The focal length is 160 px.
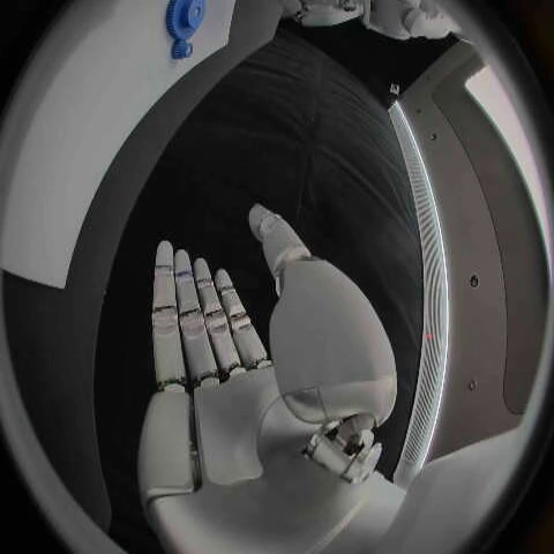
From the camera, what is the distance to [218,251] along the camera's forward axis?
0.56 meters

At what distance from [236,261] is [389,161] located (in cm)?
173.5

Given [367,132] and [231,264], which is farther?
[367,132]

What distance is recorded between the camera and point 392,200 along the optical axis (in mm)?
1009

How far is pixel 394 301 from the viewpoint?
810 millimetres

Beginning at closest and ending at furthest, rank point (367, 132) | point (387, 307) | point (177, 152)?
point (177, 152) < point (387, 307) < point (367, 132)

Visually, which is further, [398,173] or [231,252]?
[398,173]

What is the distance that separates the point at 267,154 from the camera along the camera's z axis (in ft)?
2.30

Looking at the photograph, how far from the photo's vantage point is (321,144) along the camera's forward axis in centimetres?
83.7

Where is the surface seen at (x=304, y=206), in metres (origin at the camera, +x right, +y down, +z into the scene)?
(0.153, -0.276, 0.710)

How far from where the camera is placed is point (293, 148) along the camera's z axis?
0.76m

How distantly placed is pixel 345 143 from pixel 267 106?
0.61 m

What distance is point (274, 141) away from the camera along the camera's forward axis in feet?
2.39

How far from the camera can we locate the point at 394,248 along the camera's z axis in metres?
0.89

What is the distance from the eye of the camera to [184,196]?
21.51 inches

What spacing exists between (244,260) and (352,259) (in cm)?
55.0

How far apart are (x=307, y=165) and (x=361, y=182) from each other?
1.452ft

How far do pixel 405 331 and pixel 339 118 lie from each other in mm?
1454

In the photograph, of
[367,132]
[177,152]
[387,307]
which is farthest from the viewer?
[367,132]

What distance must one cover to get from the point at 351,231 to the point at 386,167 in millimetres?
944

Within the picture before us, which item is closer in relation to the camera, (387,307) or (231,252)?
(231,252)

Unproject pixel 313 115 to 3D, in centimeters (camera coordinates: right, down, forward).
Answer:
(30.1, -95.0, 88.4)

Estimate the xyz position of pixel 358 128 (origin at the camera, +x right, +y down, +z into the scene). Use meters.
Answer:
(0.809, -1.122, 1.073)
